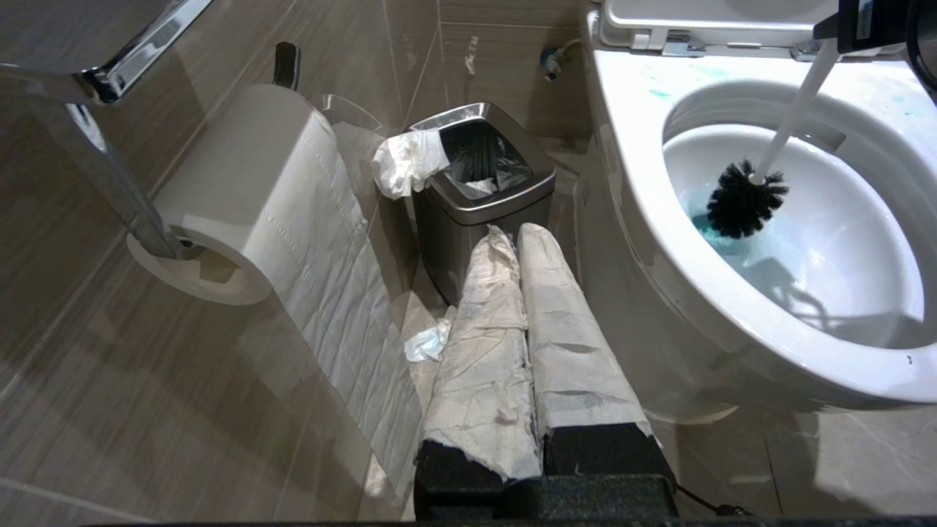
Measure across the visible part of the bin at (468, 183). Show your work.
Actual size ≈ 22.9 cm
Endpoints: (417, 230), (526, 132)
Size in pixels = √((526 - 417)² + (230 - 132)²) = 147 px
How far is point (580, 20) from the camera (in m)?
0.685
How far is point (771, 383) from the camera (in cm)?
40.8
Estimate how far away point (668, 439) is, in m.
0.745
